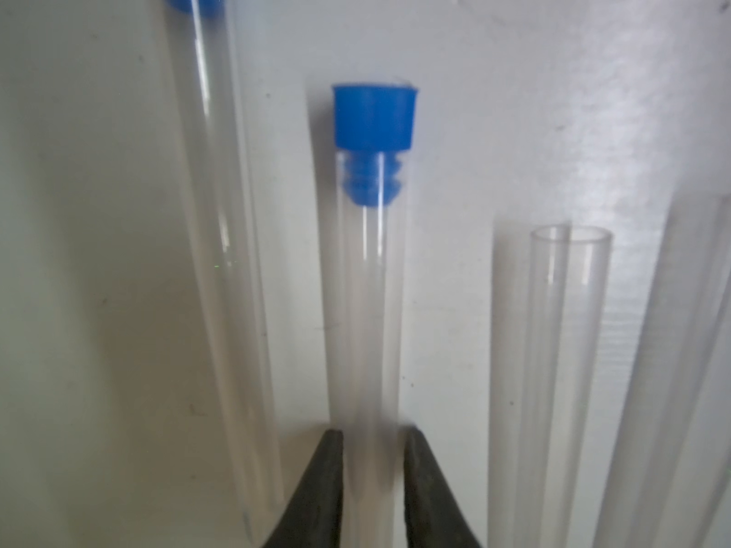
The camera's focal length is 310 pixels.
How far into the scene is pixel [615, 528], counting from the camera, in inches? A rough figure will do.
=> 4in
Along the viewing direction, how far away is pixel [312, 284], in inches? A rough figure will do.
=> 3in
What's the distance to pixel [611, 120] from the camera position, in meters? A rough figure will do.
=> 0.06m
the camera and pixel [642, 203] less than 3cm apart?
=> no
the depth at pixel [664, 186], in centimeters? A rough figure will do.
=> 7cm
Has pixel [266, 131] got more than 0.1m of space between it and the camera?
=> no
